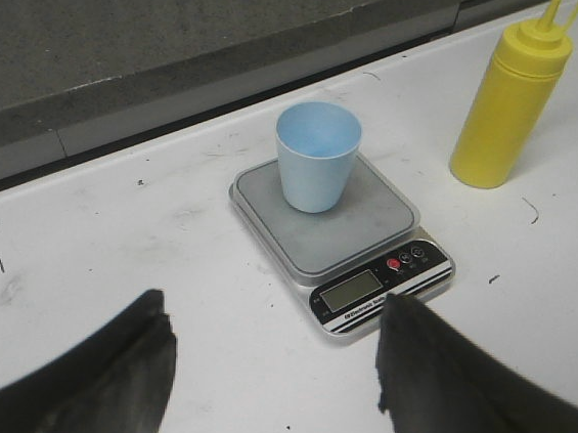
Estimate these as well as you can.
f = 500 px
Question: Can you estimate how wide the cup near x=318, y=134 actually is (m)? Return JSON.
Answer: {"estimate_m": 0.064}

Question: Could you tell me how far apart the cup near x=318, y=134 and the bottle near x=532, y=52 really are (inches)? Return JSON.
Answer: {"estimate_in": 7.7}

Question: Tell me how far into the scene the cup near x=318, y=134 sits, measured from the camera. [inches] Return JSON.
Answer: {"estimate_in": 18.2}

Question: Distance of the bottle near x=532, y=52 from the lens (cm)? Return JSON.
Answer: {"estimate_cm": 43.8}

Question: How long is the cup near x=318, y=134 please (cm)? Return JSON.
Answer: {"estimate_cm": 9.9}

